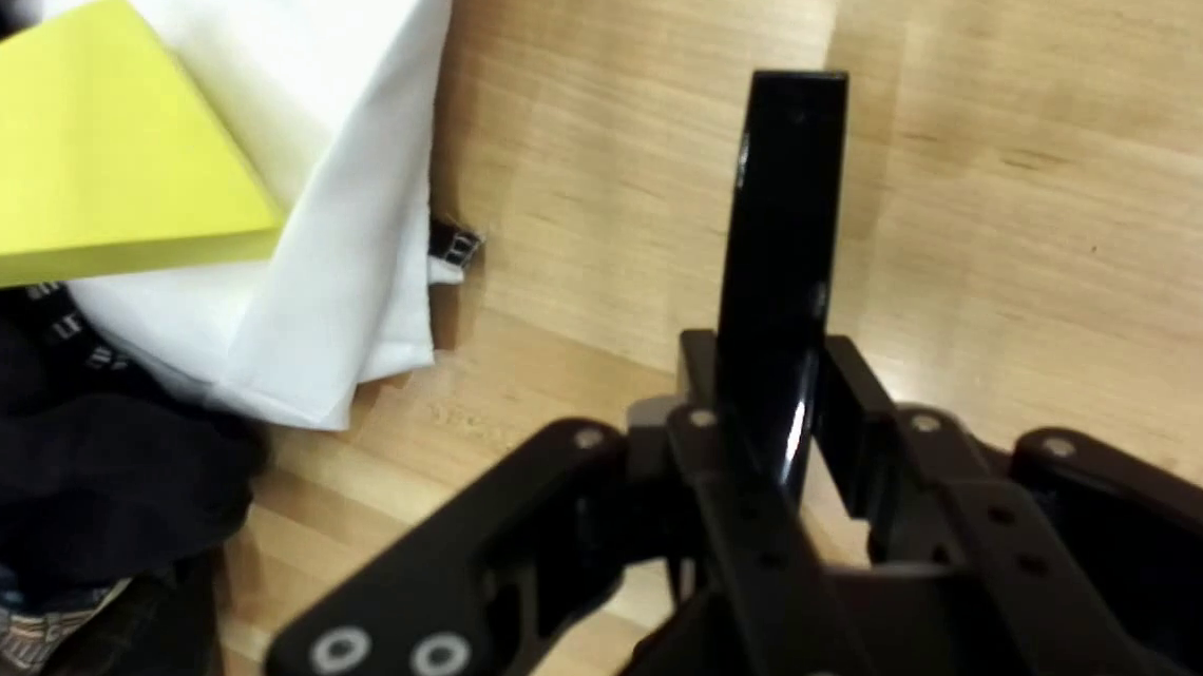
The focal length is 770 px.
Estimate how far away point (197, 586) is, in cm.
33.0
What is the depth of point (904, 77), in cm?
18.6
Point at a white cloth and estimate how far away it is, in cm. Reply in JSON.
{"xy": [369, 179], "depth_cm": 19.7}
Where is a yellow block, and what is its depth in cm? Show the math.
Position in the image: (94, 147)
Opposite edges: (94, 2), (123, 272)
Size in pixels = √((123 - 94)² + (272 - 2)²) = 272 px
Physical size ≈ 7.0 cm
Depth = focal length × physical size / size in pixels = 770 × 7.0 / 272 = 19.8 cm
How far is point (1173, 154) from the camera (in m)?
0.17
